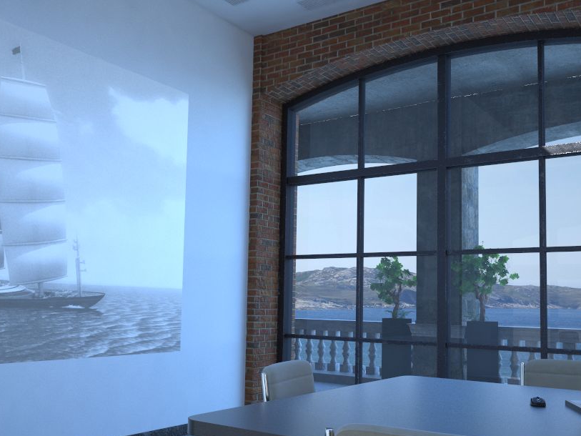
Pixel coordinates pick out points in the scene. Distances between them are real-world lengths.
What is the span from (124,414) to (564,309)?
368cm

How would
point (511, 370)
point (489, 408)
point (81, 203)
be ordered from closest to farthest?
point (489, 408) → point (81, 203) → point (511, 370)

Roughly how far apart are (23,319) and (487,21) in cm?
436

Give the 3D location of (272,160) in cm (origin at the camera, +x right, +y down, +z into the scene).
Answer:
(-19, -61, 678)

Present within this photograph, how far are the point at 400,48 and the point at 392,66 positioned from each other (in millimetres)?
258

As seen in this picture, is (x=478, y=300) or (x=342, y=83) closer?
(x=478, y=300)

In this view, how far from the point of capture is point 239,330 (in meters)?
6.31

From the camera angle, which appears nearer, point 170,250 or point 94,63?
point 94,63

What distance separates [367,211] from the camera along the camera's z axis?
6317mm

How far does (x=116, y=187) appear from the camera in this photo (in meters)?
5.14

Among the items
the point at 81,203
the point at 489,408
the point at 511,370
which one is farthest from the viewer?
the point at 511,370

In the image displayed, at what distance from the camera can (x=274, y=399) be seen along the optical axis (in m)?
2.71

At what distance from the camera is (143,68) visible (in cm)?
548

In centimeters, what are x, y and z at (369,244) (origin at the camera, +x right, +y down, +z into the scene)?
(78, 27, 626)

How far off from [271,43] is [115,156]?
7.76 ft

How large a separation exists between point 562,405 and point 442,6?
4.04 meters

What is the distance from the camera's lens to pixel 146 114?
5.47m

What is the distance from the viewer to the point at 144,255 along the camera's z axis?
5.34m

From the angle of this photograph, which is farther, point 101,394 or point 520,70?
point 520,70

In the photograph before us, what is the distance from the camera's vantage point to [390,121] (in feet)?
20.7

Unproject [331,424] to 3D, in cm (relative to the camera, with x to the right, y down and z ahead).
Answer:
(13, 67, 202)

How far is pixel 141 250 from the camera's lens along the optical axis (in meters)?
5.31

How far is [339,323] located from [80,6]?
3.69 metres
